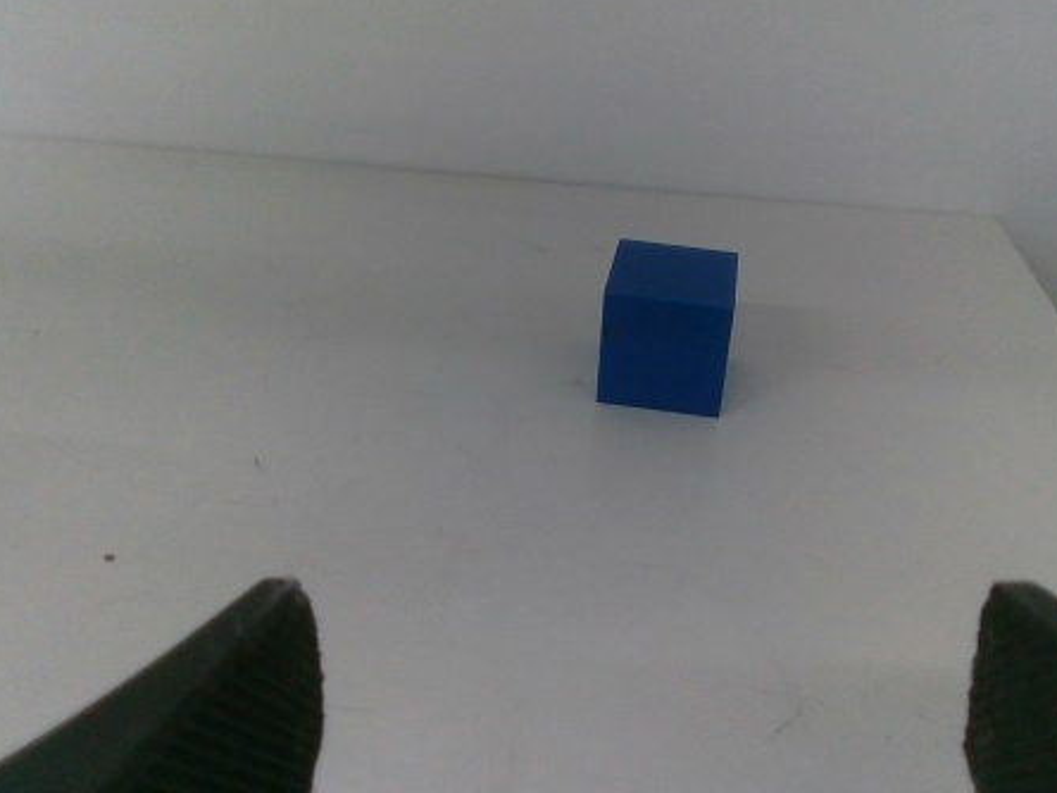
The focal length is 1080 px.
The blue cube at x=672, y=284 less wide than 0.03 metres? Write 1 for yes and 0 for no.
0

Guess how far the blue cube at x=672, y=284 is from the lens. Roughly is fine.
~43 centimetres

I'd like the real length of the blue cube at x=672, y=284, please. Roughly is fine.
~7 centimetres

